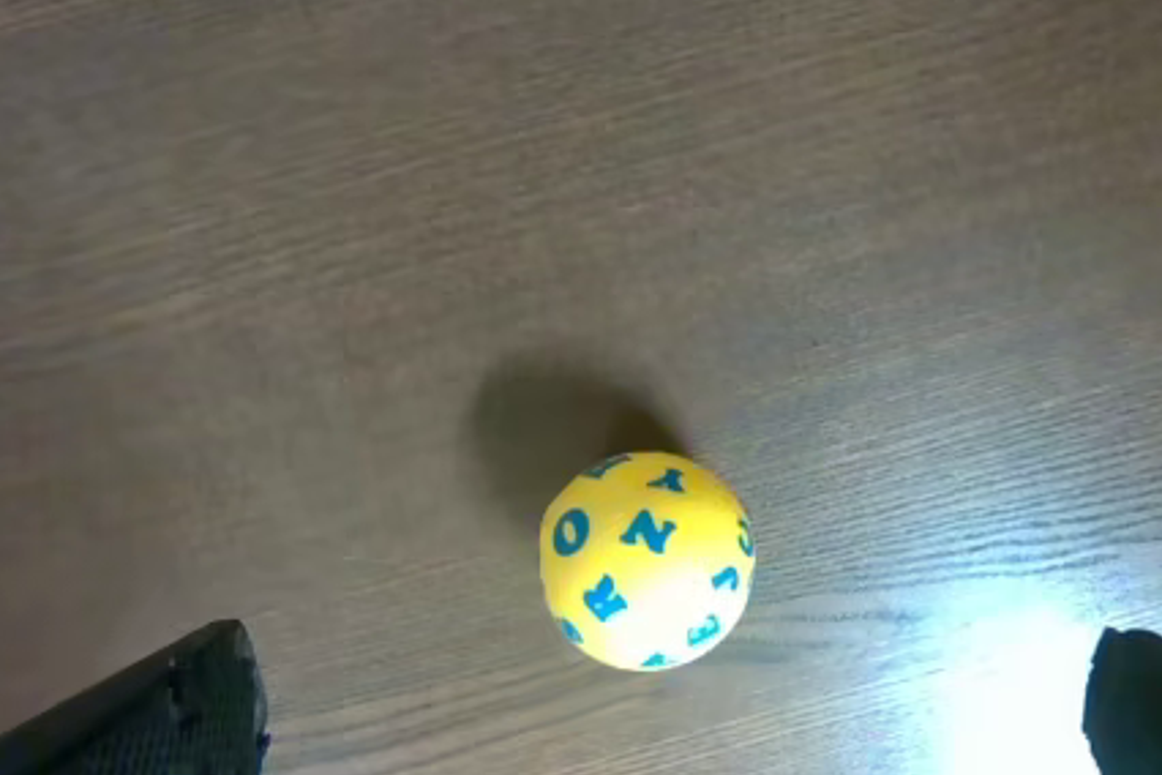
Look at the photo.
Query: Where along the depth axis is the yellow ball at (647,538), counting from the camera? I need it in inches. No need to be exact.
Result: About 10 in
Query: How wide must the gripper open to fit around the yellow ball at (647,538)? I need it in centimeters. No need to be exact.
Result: About 6 cm
